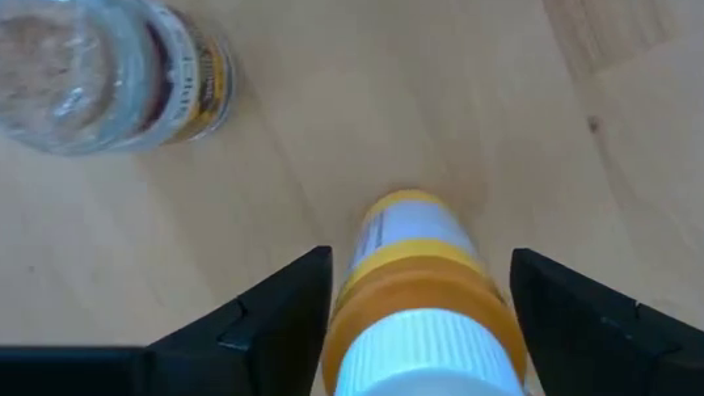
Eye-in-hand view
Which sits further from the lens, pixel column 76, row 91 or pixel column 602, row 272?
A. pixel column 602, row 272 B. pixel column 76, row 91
A.

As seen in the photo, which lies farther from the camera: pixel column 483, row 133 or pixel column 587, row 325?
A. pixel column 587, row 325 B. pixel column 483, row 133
B.

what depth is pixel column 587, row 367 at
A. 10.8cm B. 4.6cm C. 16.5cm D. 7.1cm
D.

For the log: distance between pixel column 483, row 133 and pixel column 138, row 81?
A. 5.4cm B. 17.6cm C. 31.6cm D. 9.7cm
D.

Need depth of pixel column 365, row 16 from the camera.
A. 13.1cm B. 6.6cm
A.

